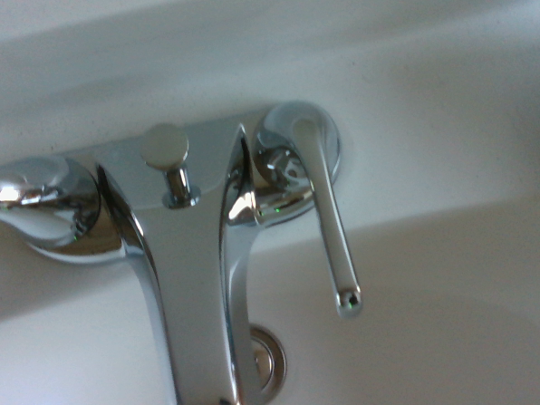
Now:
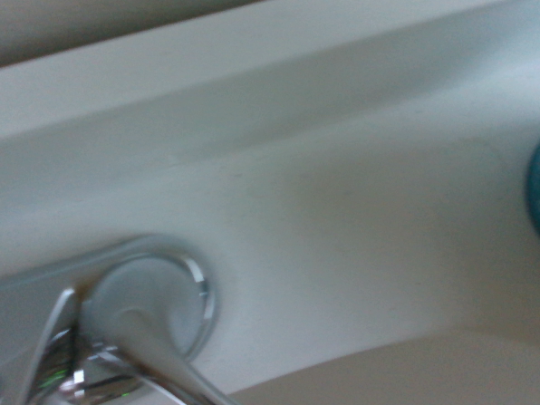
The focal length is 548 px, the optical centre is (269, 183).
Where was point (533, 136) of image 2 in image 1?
out of view
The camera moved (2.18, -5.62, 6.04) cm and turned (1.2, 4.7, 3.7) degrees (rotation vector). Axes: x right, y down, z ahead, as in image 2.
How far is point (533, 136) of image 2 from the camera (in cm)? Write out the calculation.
In image 1: out of view, so can't triangulate
Depth ≈ 23.4 cm
